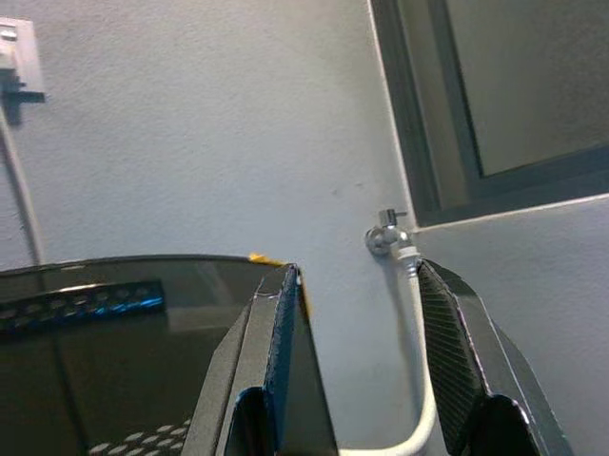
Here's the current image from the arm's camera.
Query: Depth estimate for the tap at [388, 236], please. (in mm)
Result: 706 mm
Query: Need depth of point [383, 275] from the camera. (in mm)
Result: 688 mm
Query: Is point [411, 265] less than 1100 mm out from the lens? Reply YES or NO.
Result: YES
